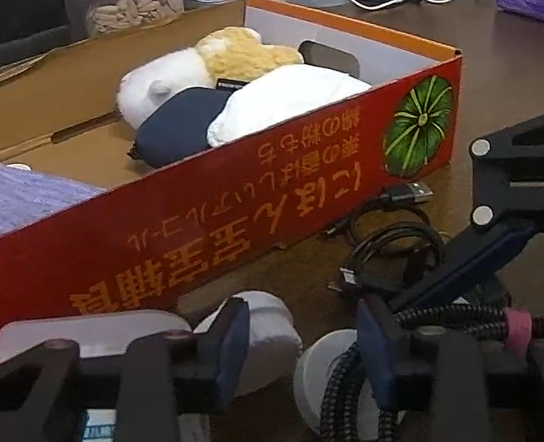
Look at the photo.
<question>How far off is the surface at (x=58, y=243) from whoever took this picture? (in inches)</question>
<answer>7.1 in.</answer>
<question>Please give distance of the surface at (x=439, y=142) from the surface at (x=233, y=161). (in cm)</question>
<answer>14.3 cm.</answer>
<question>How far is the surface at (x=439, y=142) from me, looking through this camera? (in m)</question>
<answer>0.299 m.</answer>
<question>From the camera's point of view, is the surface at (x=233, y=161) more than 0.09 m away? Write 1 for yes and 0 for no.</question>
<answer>1</answer>
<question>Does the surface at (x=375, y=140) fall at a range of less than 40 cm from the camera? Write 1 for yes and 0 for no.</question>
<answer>1</answer>
